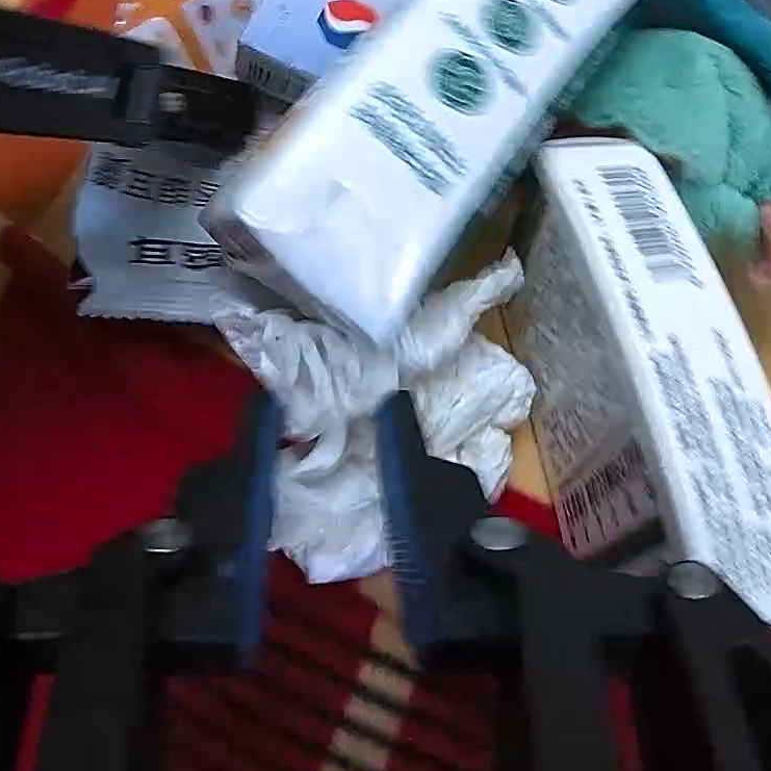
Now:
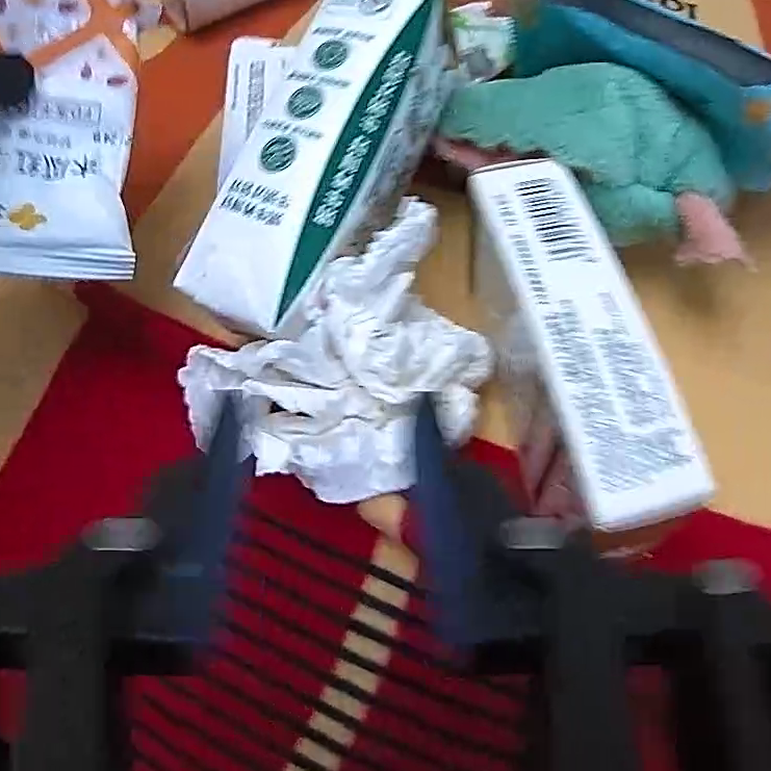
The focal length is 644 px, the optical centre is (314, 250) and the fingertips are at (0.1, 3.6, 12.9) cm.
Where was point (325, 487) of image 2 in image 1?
[320, 560]
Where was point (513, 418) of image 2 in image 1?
[554, 468]
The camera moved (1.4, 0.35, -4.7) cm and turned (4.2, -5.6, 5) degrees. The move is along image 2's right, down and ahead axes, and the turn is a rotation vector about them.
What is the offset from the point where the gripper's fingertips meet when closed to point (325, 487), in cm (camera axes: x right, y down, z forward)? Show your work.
In image 1: (320, 560)
Lens distortion: noticeable, but triangulation still works here
Without the rotation = (320, 560) rotated by (-4.2, 5.6, -5) degrees = (415, 619)
Parallax in y = 619 - 487 = 132 px
Pixels from centre = 619 - 250 = 369 px
Depth = (focal length × move down - pixels from centre × move ahead) / parallax = (644 × 0.35 - 369 × (-4.7)) / 132 = (225.4 - (-1734.3)) / 132 = 1959.7 / 132 = 14.8 cm
Right of the camera ≈ 0.2 cm
Down from the camera ≈ 5.7 cm
Offset = (right, down, depth) - fingertips = (0.2, 5.7, 14.8) - (0.1, 3.6, 12.9) = (0.1, 2.1, 1.9) cm
Would closing now pinch that exact spot? no
